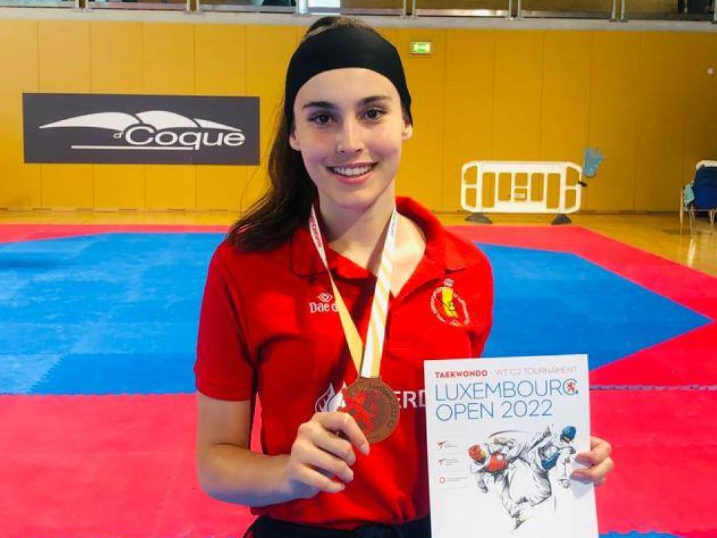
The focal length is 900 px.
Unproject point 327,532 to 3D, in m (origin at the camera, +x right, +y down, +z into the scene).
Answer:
(-0.06, 0.53, 1.81)

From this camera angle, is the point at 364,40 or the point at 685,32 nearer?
the point at 364,40

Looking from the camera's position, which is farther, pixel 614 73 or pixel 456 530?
pixel 614 73

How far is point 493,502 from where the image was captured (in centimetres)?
168

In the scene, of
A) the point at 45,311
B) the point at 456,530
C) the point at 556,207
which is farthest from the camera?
the point at 556,207

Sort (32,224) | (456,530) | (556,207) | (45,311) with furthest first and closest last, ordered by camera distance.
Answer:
1. (556,207)
2. (32,224)
3. (45,311)
4. (456,530)

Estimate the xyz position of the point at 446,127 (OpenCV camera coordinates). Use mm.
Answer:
(1691, -2717, 17272)

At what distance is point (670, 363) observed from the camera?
6278 millimetres

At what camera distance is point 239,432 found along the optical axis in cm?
184

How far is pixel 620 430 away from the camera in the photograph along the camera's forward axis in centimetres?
486

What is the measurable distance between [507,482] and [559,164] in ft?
47.0

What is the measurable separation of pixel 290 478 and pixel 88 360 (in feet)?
16.5

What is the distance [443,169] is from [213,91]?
15.1 ft

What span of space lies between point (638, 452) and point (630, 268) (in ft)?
21.2

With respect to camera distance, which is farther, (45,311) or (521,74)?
(521,74)

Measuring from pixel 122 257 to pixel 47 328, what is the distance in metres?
3.84

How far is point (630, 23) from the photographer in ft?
56.6

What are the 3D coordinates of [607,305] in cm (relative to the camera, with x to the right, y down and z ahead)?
(232, 34, 835)

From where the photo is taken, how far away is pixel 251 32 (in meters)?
16.8

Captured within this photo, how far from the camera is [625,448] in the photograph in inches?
181

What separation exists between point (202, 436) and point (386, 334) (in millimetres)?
433

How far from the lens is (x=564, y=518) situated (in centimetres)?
171

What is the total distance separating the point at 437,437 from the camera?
1.65 metres
